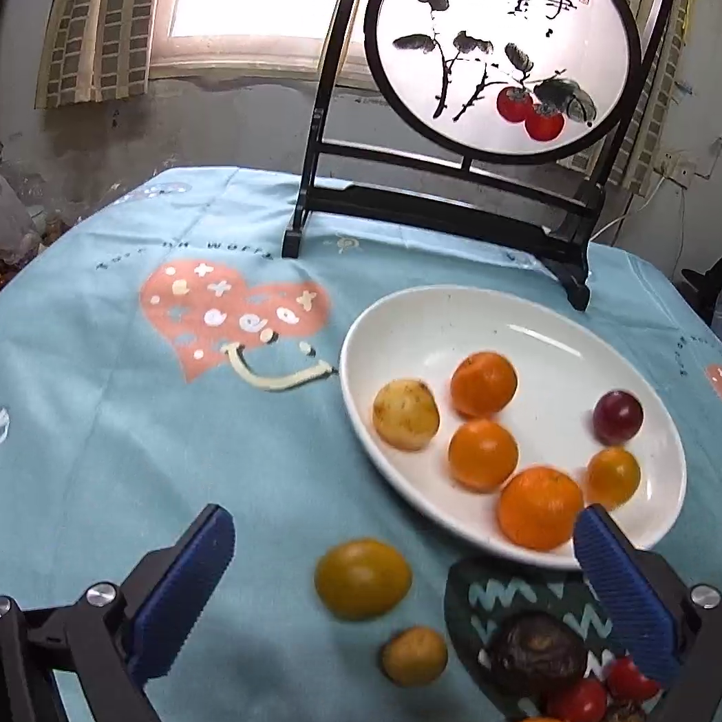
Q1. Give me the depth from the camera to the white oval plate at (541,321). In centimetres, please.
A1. It's 36.8 centimetres away.

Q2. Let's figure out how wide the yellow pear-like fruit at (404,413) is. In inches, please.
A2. My estimate is 1.5 inches.

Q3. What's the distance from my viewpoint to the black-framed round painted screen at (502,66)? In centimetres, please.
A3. Roughly 34.9 centimetres.

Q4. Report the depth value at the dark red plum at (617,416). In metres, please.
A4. That's 0.275 metres.

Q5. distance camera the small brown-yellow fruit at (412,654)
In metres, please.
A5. The small brown-yellow fruit at (412,654) sits about 0.148 metres away.

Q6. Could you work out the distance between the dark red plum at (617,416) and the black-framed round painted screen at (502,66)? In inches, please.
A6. Roughly 14.8 inches.

